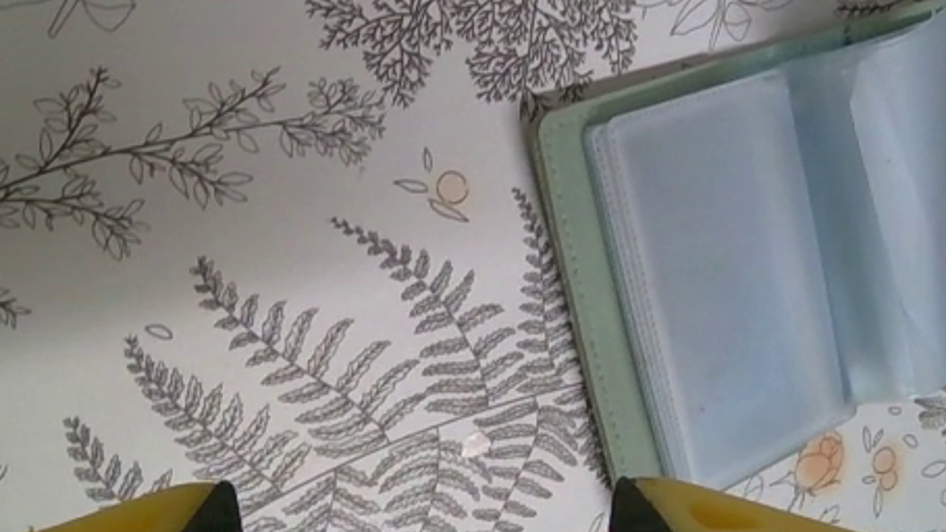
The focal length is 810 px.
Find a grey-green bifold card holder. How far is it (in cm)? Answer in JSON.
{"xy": [780, 217], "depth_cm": 20.1}
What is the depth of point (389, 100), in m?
0.173
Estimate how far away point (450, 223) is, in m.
0.179
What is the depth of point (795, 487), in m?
0.221
